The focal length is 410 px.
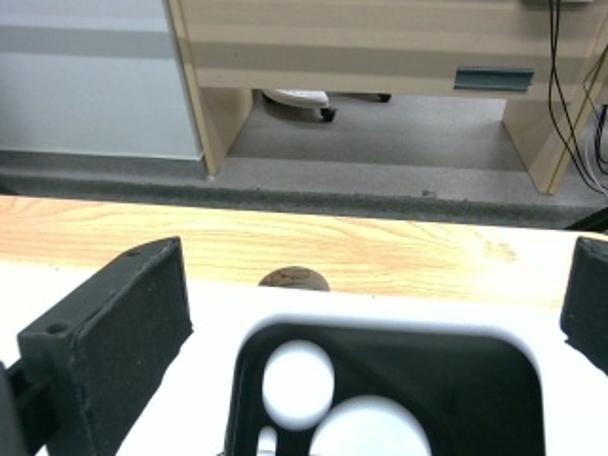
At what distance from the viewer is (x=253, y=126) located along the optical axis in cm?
182.5

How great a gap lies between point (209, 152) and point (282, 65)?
411mm

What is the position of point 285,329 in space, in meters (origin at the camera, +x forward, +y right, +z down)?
(0.231, -0.010, 0.056)

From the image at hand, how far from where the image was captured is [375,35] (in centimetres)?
112.8

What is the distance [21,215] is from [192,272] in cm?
17.0

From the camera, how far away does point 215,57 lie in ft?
4.112

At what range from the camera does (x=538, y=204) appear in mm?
1329

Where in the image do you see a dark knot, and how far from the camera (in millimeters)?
(293, 278), 284 millimeters

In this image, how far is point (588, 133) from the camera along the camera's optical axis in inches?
53.81

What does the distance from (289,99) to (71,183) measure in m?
0.892

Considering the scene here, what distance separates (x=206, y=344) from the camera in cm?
22.5

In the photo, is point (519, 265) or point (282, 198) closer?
point (519, 265)

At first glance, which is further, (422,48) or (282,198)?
(282,198)

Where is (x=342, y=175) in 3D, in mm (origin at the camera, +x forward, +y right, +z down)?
(1499, 144, -191)

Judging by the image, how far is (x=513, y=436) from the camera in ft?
0.591

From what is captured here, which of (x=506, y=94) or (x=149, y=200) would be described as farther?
(x=149, y=200)

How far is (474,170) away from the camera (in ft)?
4.904

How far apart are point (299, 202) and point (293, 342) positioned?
1178mm
